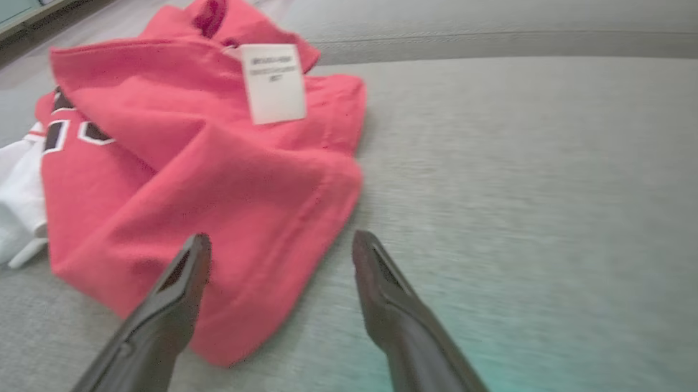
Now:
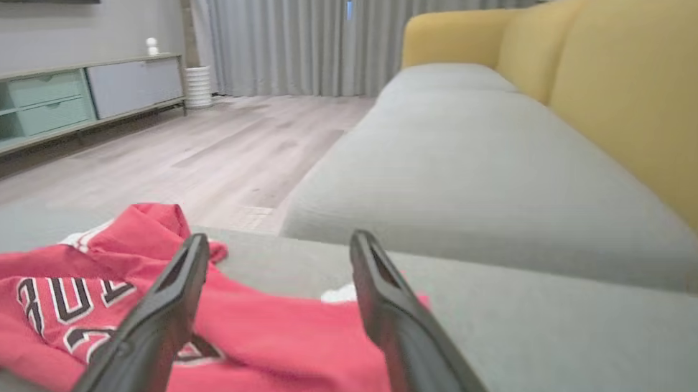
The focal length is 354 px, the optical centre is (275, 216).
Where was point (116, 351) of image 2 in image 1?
on the gripper
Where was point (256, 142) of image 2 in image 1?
hidden
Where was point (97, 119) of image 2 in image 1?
[41, 5]
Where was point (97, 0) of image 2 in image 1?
out of view
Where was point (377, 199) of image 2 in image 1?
[371, 10]
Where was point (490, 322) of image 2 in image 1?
[535, 105]
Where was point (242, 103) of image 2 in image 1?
out of view
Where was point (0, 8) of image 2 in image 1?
out of view
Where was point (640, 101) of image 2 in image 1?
out of view
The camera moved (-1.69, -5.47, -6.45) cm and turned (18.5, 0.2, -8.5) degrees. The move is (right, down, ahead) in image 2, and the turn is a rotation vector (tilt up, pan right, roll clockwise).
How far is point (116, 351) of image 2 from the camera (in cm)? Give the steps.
Match in image 1: it moves with the camera, so can't triangulate
Depth ~ 6.8 cm
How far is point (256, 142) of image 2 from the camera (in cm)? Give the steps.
Match in image 1: hidden, so can't triangulate
Depth ~ 213.0 cm
